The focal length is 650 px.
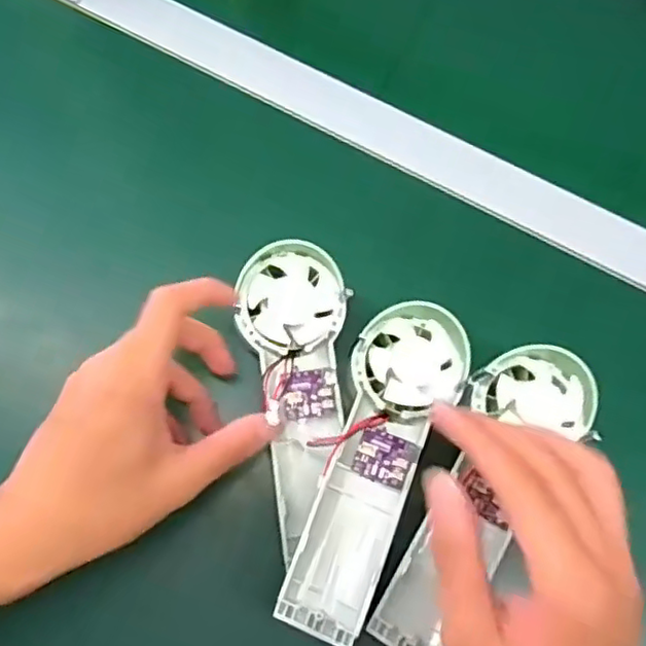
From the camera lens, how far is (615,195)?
0.501 m

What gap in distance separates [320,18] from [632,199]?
278mm

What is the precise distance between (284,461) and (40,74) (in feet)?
2.034

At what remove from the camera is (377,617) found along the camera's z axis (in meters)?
0.344

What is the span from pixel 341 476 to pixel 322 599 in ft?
0.196

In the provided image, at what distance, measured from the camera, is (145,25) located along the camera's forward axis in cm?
46.2

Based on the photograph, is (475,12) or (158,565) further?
(475,12)

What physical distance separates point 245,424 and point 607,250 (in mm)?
319

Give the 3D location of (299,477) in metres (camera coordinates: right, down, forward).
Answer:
(-0.014, 0.086, 0.375)

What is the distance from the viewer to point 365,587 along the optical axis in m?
0.337

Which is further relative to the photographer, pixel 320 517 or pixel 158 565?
pixel 158 565

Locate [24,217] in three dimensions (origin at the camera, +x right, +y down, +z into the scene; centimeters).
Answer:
(-38.6, -13.7, 80.9)

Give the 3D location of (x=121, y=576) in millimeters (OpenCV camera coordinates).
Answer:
(-119, 147, 385)

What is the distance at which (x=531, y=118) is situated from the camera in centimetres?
52.3

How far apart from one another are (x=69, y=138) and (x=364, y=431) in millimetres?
634

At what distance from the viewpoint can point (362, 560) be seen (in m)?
0.343

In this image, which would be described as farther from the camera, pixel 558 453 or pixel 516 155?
pixel 516 155

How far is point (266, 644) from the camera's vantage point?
1.316ft

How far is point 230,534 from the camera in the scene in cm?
41.0

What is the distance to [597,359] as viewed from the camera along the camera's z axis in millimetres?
495

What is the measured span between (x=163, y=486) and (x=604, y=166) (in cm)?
40.4

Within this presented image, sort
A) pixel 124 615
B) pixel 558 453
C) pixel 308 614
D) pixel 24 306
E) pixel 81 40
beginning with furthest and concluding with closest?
1. pixel 24 306
2. pixel 81 40
3. pixel 124 615
4. pixel 308 614
5. pixel 558 453

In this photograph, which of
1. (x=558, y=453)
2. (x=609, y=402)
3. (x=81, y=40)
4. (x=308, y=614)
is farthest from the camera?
(x=81, y=40)
